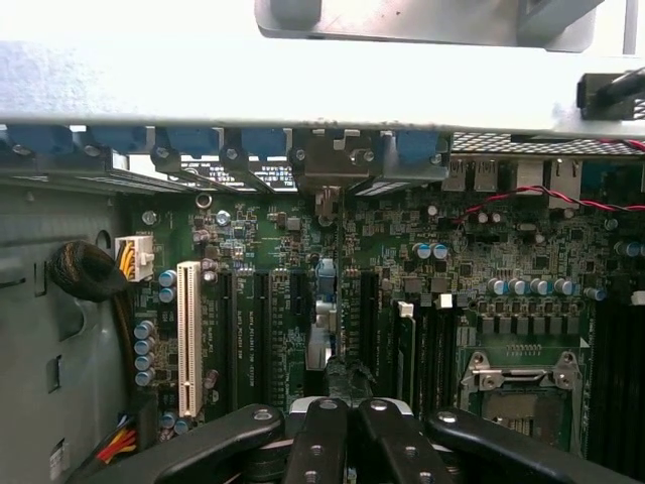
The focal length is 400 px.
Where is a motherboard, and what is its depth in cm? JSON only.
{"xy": [460, 307], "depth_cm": 21.7}
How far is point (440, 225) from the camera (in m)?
0.231
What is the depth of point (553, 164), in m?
0.200
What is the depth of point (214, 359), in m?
0.231
